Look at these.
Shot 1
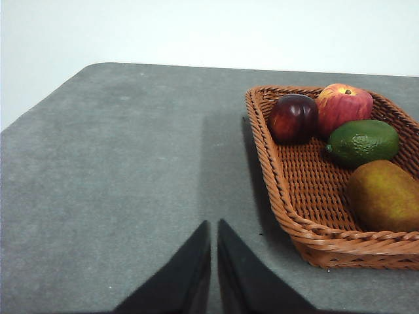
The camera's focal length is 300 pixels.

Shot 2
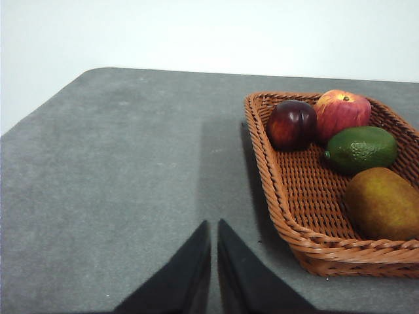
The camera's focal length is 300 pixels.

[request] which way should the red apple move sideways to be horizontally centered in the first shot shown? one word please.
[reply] left
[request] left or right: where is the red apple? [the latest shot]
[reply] right
